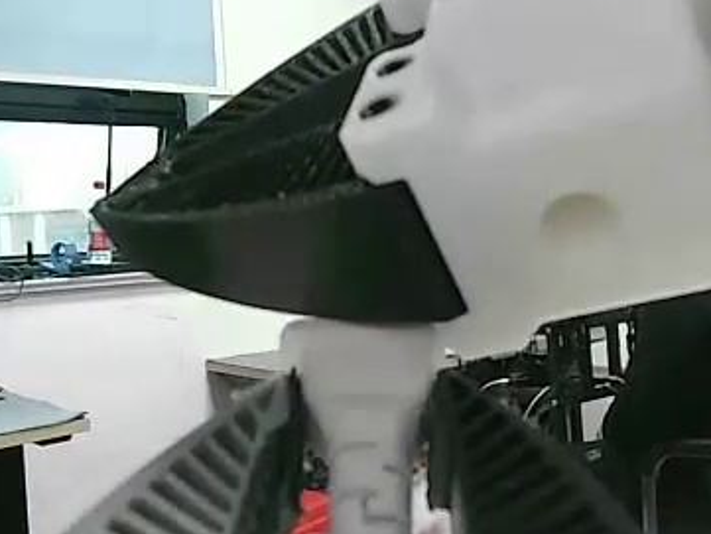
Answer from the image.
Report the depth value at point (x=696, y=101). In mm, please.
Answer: It's about 100 mm away.
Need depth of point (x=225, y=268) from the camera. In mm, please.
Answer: 128 mm, roughly.
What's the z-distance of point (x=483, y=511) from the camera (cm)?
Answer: It's about 10 cm away.
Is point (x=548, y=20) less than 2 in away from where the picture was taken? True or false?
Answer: False
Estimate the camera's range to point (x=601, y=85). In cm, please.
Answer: Looks like 10 cm.
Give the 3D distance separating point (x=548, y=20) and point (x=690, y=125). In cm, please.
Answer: Estimated: 2 cm.
